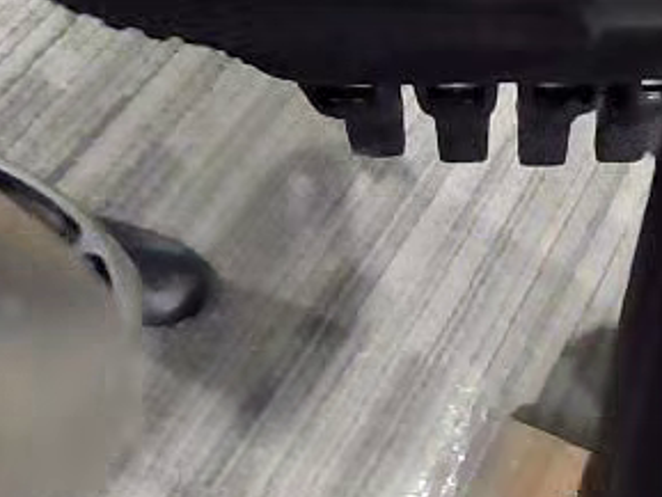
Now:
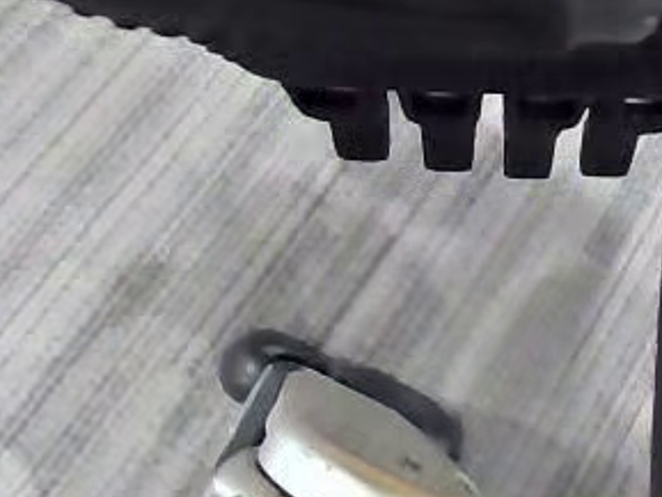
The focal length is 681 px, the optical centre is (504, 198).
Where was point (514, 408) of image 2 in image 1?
[251, 282]
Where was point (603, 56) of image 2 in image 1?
on the gripper
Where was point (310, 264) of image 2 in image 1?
[15, 116]
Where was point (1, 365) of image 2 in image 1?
out of view
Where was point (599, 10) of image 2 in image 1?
on the gripper
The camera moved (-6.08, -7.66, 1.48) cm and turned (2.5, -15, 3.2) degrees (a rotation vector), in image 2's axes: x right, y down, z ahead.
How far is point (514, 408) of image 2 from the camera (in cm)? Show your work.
Same point in image 1: (251, 282)
Lens distortion: small
Without the rotation = (251, 282) rotated by (-2.5, 15, -3.2) degrees = (444, 315)
Disparity in y = 315 - 408 = -93 px
Pixels from centre = 315 - 198 = 117 px
Depth = (focal length * move down - pixels from centre * move ahead) / disparity = (681 * (-7.66) - 117 * 1.48) / (-93) = (-5216.46 - 173.16) / (-93) = -5389.62 / (-93) = 58.0 cm
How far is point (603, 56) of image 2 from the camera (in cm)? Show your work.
Same point in image 1: it moves with the camera, so can't triangulate
Estimated depth ≈ 6.8 cm
